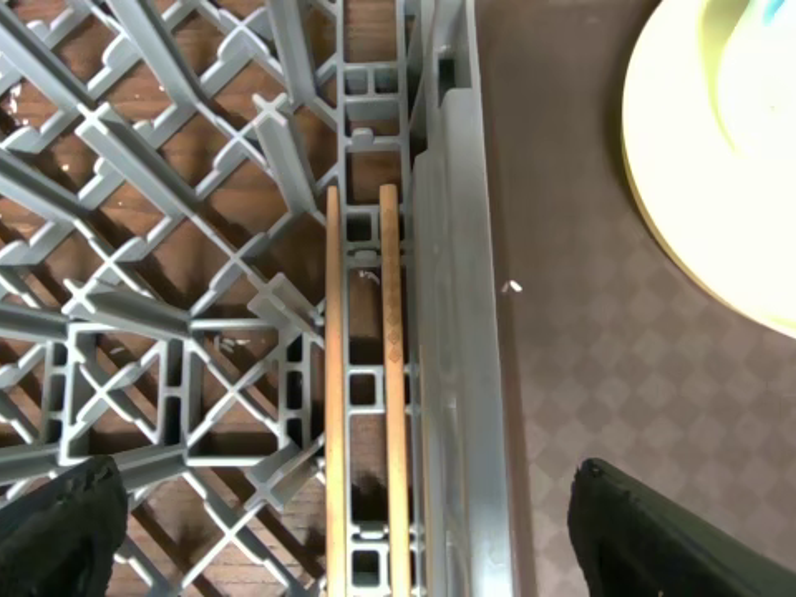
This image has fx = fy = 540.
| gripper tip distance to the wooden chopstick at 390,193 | 15.3 cm. |
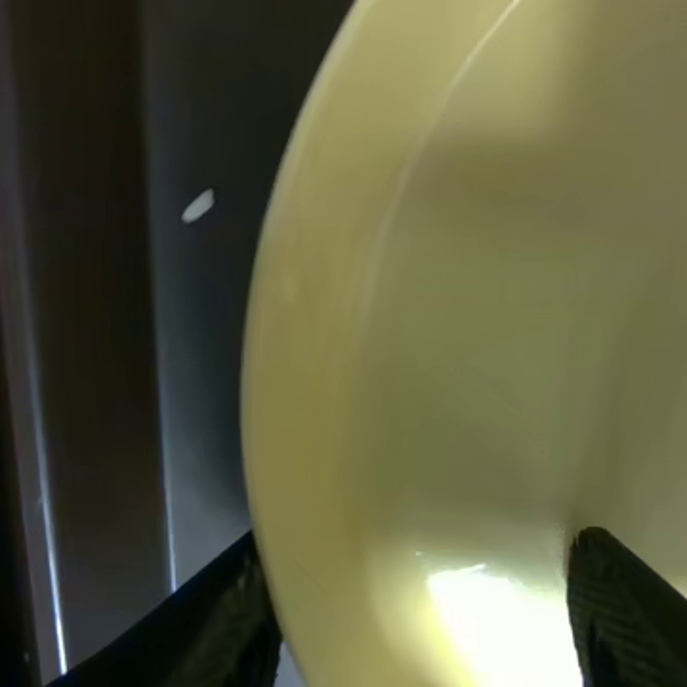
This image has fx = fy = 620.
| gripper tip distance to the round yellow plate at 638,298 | 5.1 cm. |
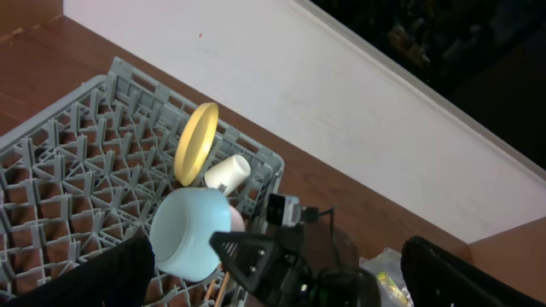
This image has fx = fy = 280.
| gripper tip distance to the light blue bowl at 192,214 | 24.7 cm. |
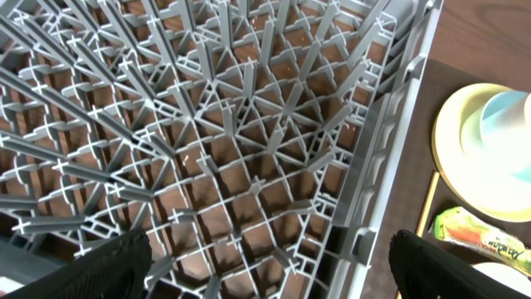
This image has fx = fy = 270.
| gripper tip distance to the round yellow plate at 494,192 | 39.6 cm. |
